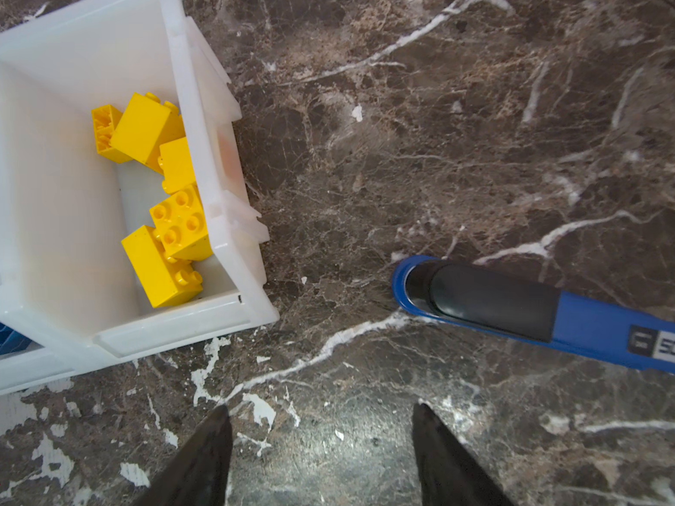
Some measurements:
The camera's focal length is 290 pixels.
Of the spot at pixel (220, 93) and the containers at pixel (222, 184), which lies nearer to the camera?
The containers at pixel (222, 184)
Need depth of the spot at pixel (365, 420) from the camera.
~19.5 centimeters
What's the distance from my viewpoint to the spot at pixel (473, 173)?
~20.3 centimeters
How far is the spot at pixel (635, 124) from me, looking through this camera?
~19.8 centimeters
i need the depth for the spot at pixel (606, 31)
~20.4 centimeters
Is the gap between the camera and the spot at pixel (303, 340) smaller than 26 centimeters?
Yes
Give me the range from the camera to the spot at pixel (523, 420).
~18.9 centimeters
